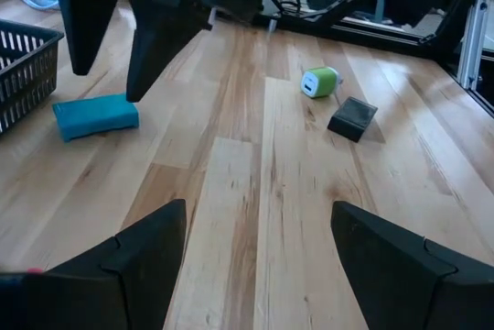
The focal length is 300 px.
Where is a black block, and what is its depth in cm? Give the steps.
Location: (351, 119)
Opposite edges: (337, 110), (367, 125)
Size in pixels = √((367 − 337)² + (125 − 110)²) = 34 px
Actual size ≈ 3.4 cm
Distance = focal length × actual size / size in pixels = 300 × 3.4 / 34 = 30.0 cm
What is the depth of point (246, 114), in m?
0.310
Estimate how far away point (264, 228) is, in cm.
20.7
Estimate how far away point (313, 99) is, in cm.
35.7
